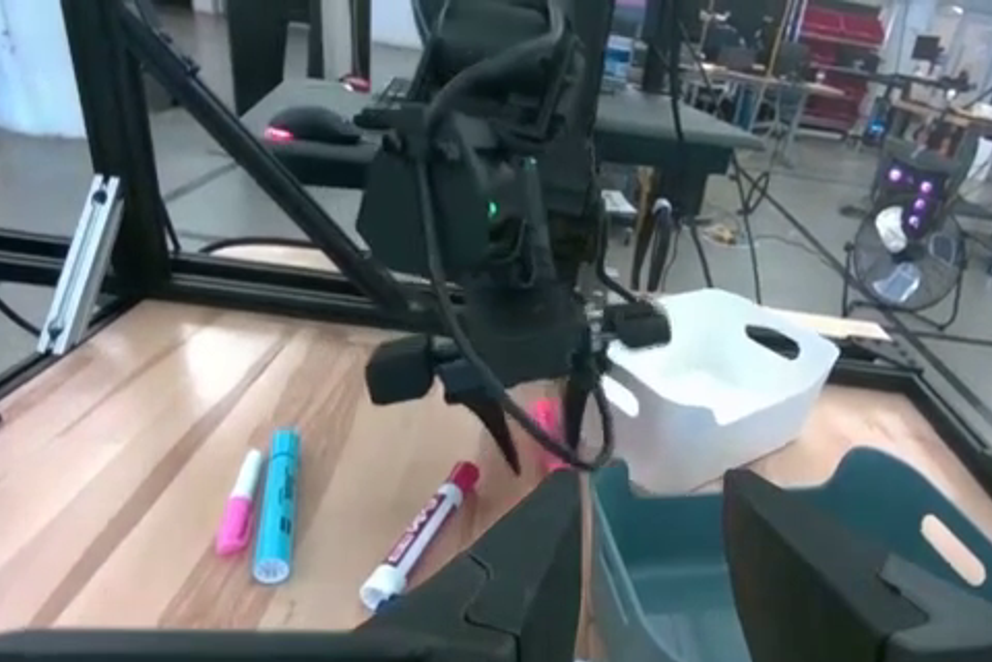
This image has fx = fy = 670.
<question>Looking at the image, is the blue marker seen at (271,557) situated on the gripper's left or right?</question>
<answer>left</answer>
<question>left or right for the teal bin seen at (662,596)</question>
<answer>right</answer>
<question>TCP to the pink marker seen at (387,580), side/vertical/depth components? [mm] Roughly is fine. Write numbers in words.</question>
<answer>left: one hundred fourteen millimetres, down: one hundred sixty-three millimetres, forward: one hundred eighty-nine millimetres</answer>
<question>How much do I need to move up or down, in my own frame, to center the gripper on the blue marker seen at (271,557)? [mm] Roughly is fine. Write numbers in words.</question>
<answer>down: one hundred fifty-seven millimetres</answer>
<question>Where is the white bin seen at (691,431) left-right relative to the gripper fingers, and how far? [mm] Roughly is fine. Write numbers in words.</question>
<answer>right: fifty-five millimetres</answer>
